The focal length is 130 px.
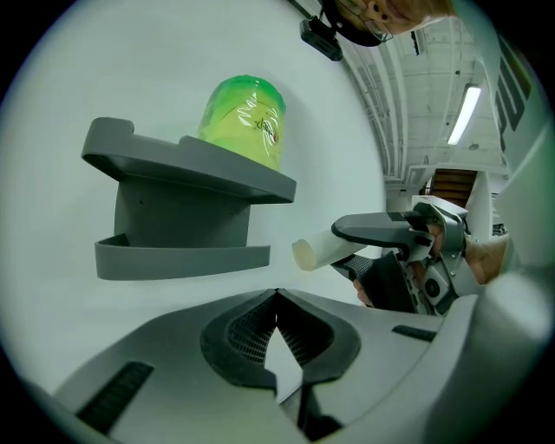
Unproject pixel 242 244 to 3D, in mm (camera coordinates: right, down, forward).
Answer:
(-52, 32, 192)

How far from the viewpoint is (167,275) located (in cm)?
6.6

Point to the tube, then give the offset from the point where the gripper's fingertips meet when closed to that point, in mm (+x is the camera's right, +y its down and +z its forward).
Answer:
(314,252), offset (27, -25, 10)

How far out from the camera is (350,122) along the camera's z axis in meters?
0.547

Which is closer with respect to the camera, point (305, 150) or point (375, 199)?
point (305, 150)

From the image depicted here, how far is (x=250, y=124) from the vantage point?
88 millimetres

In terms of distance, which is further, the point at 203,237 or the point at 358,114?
the point at 358,114

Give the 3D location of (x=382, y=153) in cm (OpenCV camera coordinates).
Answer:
(205.4, -134.7, 197.1)

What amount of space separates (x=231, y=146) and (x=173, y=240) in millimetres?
122

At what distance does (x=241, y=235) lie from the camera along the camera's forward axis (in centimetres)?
19.1

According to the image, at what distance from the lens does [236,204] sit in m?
0.180

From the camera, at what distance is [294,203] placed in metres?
0.267

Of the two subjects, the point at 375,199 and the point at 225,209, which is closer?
the point at 225,209

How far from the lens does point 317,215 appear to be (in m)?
0.336

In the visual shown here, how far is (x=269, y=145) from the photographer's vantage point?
0.334ft

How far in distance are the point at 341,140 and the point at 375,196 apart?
1.006m

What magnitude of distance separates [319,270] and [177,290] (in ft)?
1.180

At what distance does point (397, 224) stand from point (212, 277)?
0.227m
